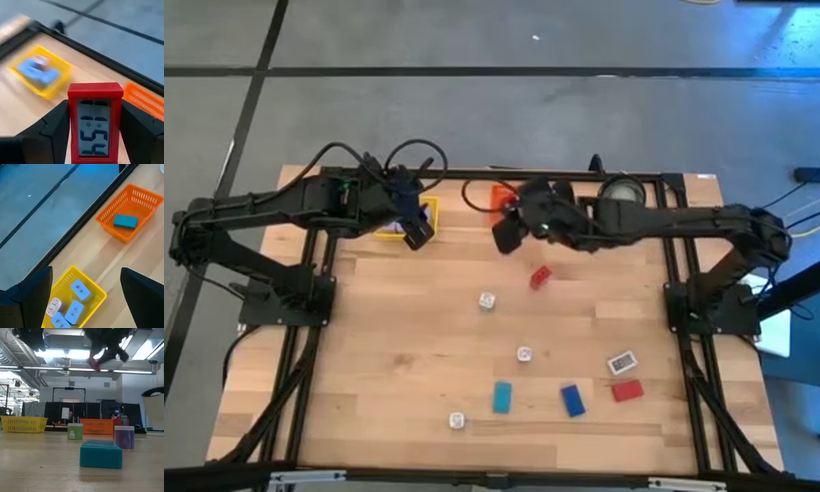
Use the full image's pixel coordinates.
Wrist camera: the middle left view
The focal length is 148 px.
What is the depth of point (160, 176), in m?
0.474
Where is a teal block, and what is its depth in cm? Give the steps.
Position in the image: (125, 221)
Opposite edges: (113, 220), (136, 223)
Apparent span = √((136 − 113)² + (223 − 220)²) = 23 px
Actual span ≈ 6.3 cm
Depth = focal length × actual span ÷ apparent span = 148 × 6.3 ÷ 23 = 40.5 cm
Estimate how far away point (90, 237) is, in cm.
45.8
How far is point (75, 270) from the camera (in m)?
0.369
